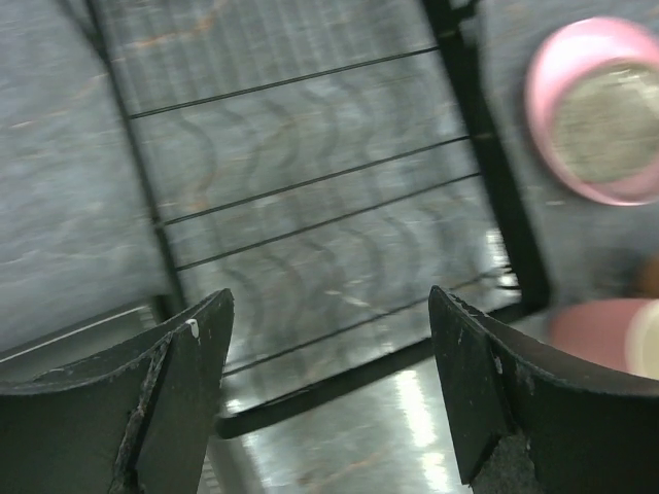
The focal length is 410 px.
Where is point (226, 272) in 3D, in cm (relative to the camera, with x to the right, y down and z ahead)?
(-9.3, 2.0, 34.2)

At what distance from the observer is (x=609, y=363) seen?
31.9 cm

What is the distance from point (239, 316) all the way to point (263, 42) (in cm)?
24.9

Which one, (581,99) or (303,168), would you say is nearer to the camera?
(303,168)

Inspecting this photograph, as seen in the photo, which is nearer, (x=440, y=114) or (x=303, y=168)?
(x=303, y=168)

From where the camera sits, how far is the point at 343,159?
374 mm

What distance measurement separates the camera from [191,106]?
1.150 feet

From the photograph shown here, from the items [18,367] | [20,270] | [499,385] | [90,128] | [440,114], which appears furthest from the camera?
[440,114]

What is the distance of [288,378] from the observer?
0.344 meters

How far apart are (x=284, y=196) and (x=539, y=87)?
0.925ft

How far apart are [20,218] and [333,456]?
32.1 centimetres

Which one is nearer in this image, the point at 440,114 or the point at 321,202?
the point at 321,202

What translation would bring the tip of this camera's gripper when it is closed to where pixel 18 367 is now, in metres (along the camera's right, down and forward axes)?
(-0.188, 0.053, 0.089)

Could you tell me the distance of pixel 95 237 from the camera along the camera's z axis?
1.064ft

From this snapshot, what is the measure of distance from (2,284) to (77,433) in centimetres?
33.0

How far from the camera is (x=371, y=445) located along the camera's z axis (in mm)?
353

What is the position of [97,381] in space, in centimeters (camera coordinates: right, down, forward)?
(-4.2, 2.3, 7.0)

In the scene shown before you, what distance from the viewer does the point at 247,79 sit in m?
0.362

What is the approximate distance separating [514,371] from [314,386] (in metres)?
0.289

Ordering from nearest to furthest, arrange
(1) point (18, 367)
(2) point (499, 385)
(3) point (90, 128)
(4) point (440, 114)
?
(2) point (499, 385) < (1) point (18, 367) < (3) point (90, 128) < (4) point (440, 114)

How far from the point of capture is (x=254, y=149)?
0.358 metres

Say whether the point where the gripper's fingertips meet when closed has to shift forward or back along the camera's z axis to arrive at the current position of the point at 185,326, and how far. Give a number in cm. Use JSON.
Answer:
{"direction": "back", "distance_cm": 4.3}

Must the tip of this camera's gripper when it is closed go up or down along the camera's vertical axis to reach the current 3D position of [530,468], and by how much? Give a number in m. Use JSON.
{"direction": "down", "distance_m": 0.022}

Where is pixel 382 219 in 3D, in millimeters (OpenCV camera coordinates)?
(44, -27, 376)

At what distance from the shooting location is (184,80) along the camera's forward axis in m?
0.351

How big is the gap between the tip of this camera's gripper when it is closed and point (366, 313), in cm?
22.0

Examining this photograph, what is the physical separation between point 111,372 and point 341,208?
30.3 centimetres
